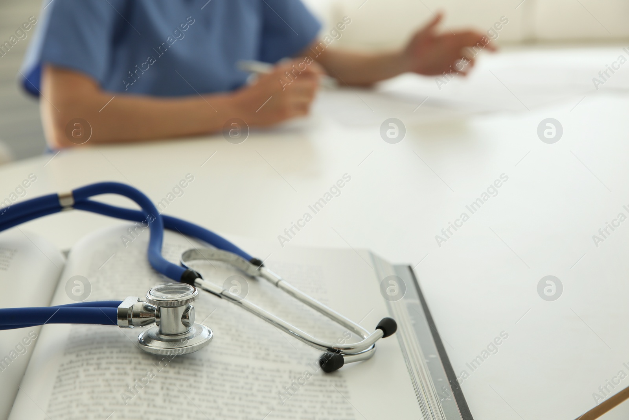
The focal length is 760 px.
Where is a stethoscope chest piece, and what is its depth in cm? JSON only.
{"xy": [174, 322], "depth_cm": 43.7}
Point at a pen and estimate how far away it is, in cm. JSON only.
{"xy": [269, 69], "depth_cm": 85.1}
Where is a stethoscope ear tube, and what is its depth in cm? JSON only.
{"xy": [331, 350], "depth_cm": 43.9}
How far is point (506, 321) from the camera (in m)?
0.47
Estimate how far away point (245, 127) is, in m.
0.79
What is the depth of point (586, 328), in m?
0.47
